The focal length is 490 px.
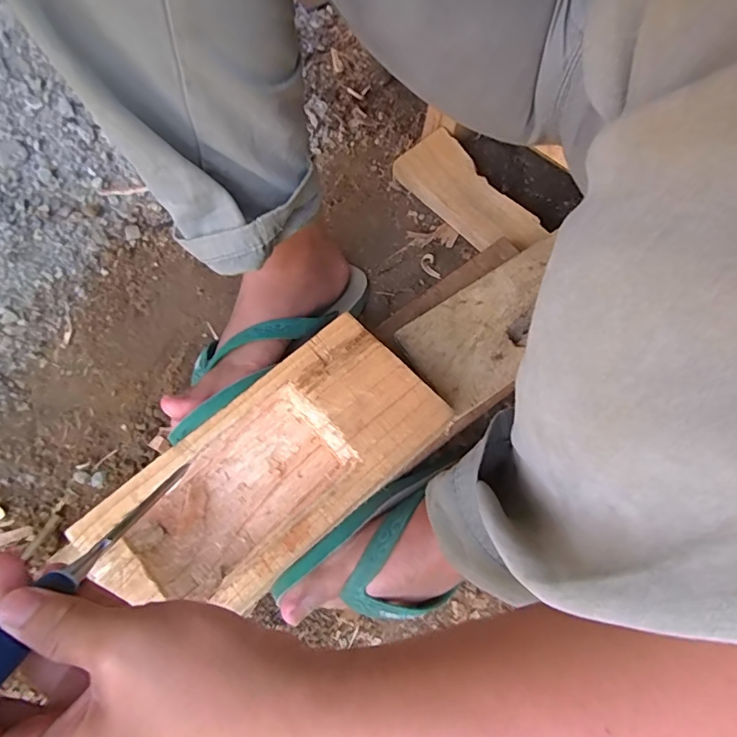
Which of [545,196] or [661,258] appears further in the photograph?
[545,196]

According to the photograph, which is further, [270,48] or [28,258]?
[28,258]

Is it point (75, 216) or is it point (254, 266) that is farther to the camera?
point (75, 216)

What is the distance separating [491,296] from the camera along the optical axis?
0.433 metres

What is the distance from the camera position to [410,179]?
21.04 inches

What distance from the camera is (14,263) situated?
1.580 ft

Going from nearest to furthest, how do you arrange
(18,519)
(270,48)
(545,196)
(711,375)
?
1. (711,375)
2. (270,48)
3. (18,519)
4. (545,196)

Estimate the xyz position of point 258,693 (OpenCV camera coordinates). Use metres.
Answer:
(-0.040, 0.117, 0.177)

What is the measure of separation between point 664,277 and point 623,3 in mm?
61

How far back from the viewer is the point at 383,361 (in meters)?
0.375

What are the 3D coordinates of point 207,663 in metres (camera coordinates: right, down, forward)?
(-0.058, 0.107, 0.177)

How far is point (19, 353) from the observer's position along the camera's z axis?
465 millimetres

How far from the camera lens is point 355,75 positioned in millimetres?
606

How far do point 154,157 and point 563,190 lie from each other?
465mm

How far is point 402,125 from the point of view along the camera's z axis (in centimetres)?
58.8

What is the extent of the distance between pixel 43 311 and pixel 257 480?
286 millimetres

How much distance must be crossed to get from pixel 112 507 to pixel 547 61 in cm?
42.3

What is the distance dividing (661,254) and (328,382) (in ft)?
1.014

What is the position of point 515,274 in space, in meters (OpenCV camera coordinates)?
(0.132, -0.084, 0.441)

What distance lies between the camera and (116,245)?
0.512 m

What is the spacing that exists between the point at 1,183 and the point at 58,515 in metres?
0.346

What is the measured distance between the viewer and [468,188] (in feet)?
1.726

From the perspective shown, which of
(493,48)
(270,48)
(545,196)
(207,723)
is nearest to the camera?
(207,723)
